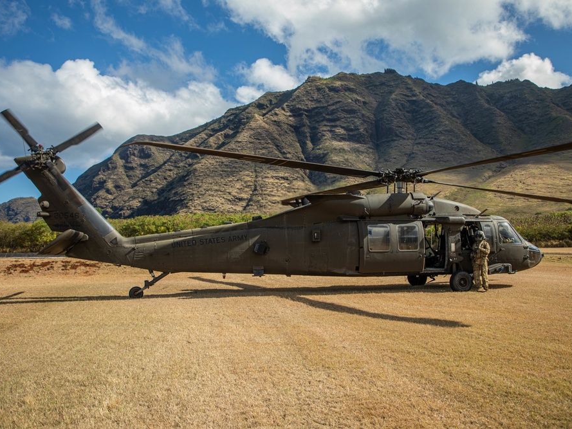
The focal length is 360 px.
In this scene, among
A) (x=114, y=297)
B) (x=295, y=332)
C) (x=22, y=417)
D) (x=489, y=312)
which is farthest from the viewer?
(x=114, y=297)

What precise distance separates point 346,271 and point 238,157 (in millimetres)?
5558

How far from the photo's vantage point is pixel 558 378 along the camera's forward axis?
4332 millimetres

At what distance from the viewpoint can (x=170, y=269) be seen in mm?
12381

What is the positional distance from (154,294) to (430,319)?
30.5 ft

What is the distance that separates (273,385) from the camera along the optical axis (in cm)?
440

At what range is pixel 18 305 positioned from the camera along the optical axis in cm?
1057

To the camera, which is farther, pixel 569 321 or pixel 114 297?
pixel 114 297

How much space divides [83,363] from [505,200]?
8342 centimetres

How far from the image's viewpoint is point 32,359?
560 centimetres

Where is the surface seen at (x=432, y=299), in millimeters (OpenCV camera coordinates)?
(4121, 2399, 10094)

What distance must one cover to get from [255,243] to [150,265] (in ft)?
11.9

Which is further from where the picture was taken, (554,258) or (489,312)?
(554,258)

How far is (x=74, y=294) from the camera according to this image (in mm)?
12774

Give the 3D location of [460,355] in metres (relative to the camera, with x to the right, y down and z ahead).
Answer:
(2.55, 2.06, 5.23)

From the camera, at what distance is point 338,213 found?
41.0ft

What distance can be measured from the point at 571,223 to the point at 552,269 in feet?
73.8

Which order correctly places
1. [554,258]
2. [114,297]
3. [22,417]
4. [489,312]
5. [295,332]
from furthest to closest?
[554,258] → [114,297] → [489,312] → [295,332] → [22,417]

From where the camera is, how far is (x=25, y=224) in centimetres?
3408

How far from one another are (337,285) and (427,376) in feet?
31.5

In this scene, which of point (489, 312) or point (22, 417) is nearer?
point (22, 417)

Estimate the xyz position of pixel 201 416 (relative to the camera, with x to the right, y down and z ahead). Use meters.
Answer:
(-0.86, 2.07, 3.72)

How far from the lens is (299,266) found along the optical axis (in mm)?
12390
